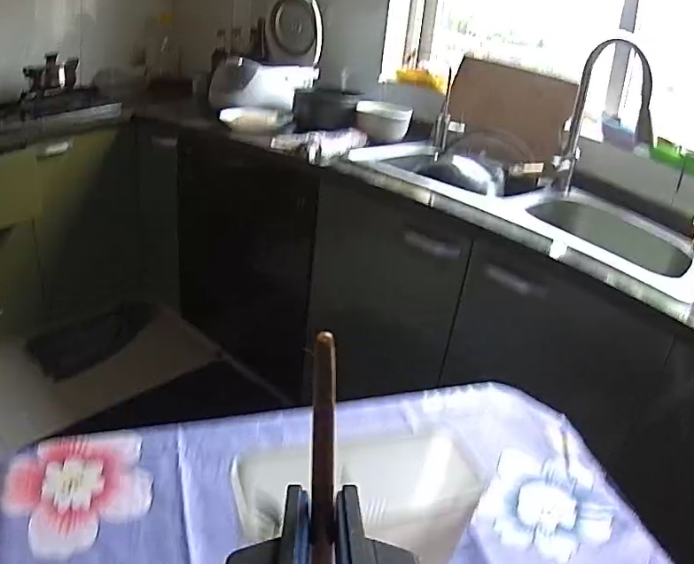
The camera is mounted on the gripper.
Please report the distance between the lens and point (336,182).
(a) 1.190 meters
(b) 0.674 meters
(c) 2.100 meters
a
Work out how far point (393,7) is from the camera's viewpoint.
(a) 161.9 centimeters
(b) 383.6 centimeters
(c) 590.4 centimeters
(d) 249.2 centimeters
a
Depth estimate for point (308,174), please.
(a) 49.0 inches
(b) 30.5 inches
a
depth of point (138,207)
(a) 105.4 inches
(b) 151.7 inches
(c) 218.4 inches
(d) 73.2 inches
d
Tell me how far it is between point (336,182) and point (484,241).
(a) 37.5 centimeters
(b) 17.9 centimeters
a
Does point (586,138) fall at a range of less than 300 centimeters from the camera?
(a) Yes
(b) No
a
